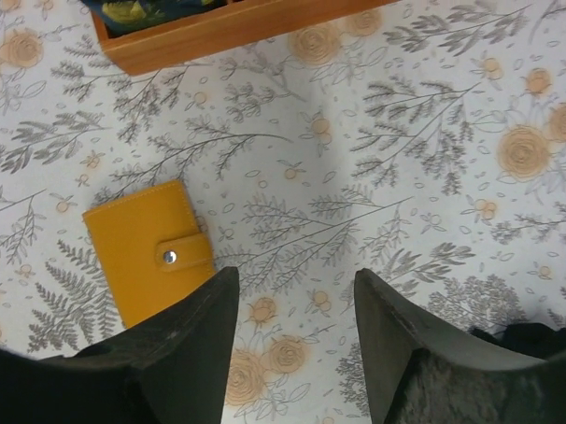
Sideways move to line up with the orange tray at 225,33, please. Answer: 2.0 in to the left
Sideways move to line up with the card holder at 146,247, please. Answer: 4.3 in to the left
Sideways move to line up with the black cloth at 533,336, please. Answer: 6.8 in to the right
How far in the gripper's pointing direction does the orange tray at 225,33 lie beyond the fingertips? Answer: approx. 7.9 in
How far must I push the gripper forward so the fingertips line up with the black cloth at 533,336? Answer: approx. 1.8 in
What distance separates the card holder at 146,247 from the camera? Answer: approx. 11.5 in
